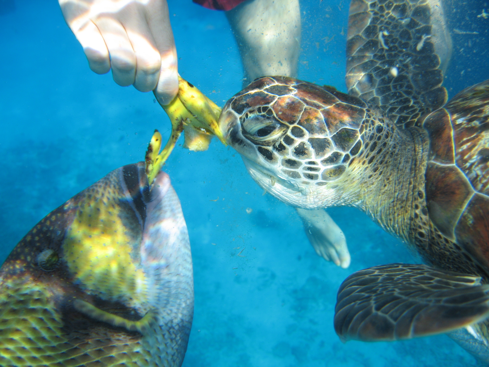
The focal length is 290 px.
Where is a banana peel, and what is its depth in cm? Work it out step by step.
Position in the image: (188, 122)
Edges: (147, 180), (207, 98)
Apparent size = sqrt((207 - 147)**2 + (180 - 98)**2) = 102 px
Actual size ~ 12.0 cm
Depth = focal length * actual size / apparent size = 290 * 12.0 / 102 = 34.1 cm
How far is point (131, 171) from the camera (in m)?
0.344
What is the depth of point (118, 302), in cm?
31.1
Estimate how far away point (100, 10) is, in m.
0.266
